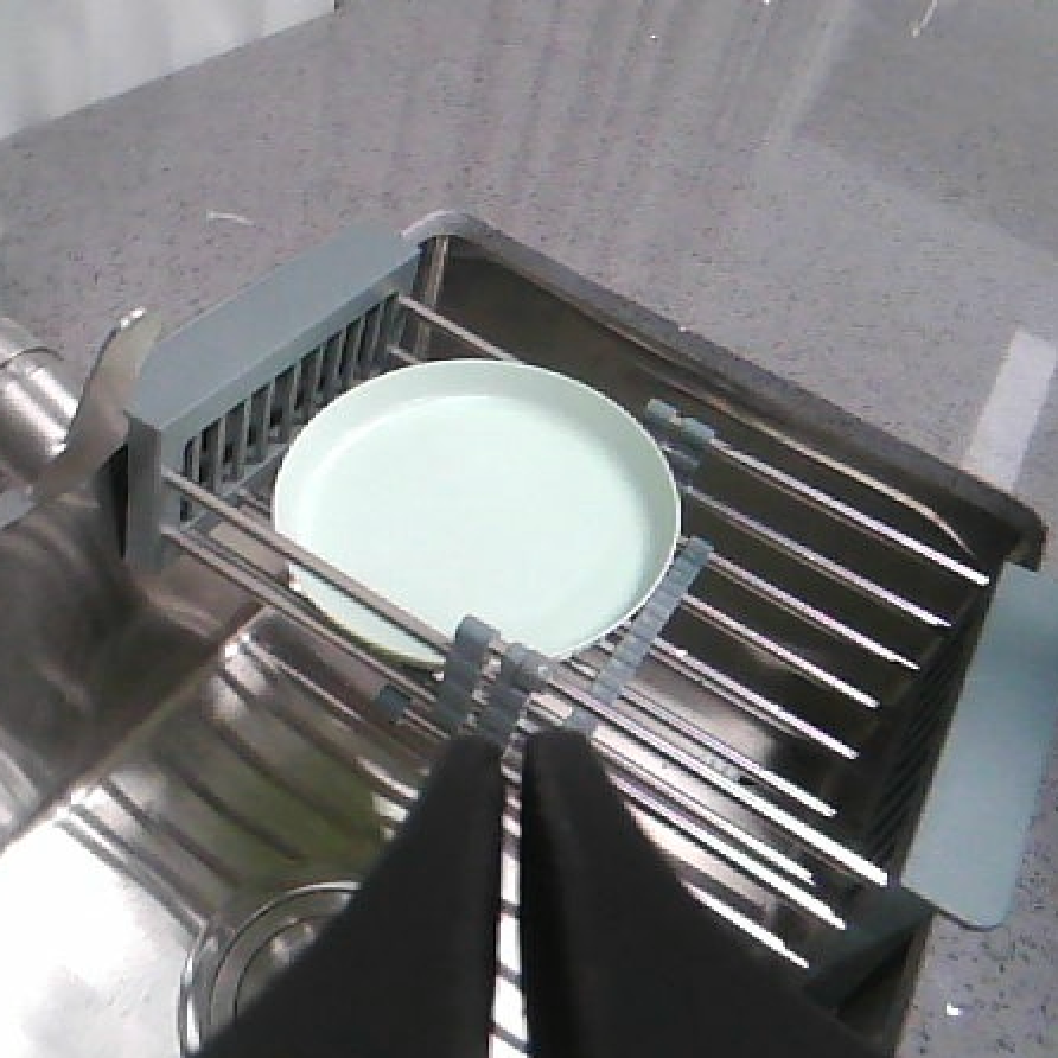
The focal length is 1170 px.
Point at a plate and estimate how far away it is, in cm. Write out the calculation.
Position in the image: (485, 487)
Edge pixels: (334, 401), (652, 591)
Size in the image = √((652 − 334)² + (591 − 401)²) = 370 px
Actual size ≈ 17.8 cm
Distance = focal length × actual size ÷ size in the image = 1170 × 17.8 ÷ 370 = 56.3 cm
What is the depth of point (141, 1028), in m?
0.500
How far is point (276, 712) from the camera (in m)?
0.607
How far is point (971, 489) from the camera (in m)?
0.567
